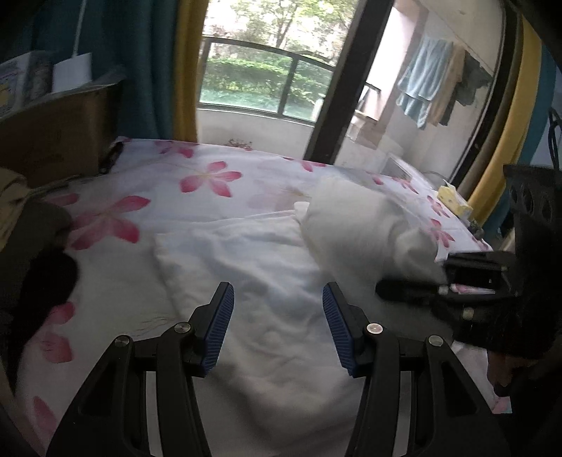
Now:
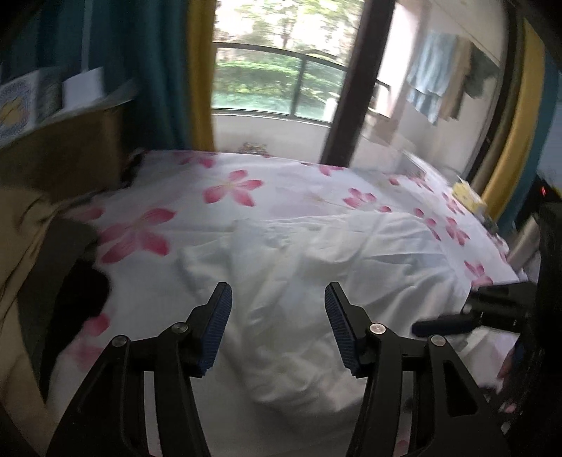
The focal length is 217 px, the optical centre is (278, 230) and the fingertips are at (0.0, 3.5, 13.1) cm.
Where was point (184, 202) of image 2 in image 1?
[160, 191]
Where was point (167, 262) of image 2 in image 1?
[137, 250]
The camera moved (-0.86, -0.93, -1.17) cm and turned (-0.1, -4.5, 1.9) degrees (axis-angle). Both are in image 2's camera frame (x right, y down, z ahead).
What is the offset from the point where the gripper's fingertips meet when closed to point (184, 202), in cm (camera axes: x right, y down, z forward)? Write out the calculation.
Same point in image 1: (160, 191)
Lens distortion: too large to triangulate
Depth ≈ 27.7 cm
Right of the camera ≈ -12.9 cm
Down from the camera ≈ -3.8 cm
From the fingertips = (right, down, depth) − fingertips = (-12.9, -3.8, 27.7) − (0.0, 3.5, 13.1) = (-12.9, -7.3, 14.6) cm
Between the fingers? no
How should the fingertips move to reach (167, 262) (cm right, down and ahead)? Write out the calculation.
Same point in image 1: (137, 250)
Lens distortion: too large to triangulate
Depth ≈ 20.1 cm
Right of the camera ≈ -11.4 cm
Down from the camera ≈ 3.3 cm
From the fingertips = (right, down, depth) − fingertips = (-11.4, 3.3, 20.1) − (0.0, 3.5, 13.1) = (-11.4, -0.2, 7.0) cm
Between the fingers? no
